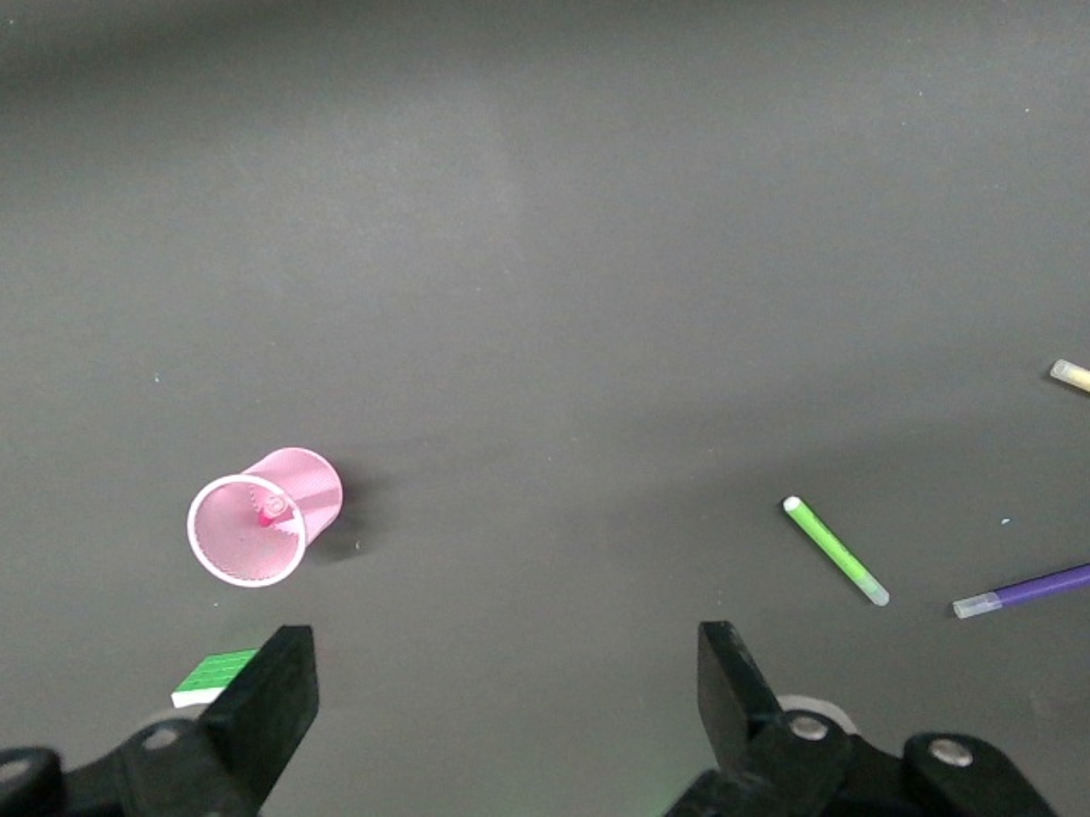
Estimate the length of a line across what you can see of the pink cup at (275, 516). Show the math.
True size ≈ 12.3 cm
Opposite edges: (196, 556), (339, 484)
Size in the image = √((339 − 196)² + (556 − 484)²) = 160 px
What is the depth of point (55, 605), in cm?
61.5
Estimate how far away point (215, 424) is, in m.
0.576
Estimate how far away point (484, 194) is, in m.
0.530
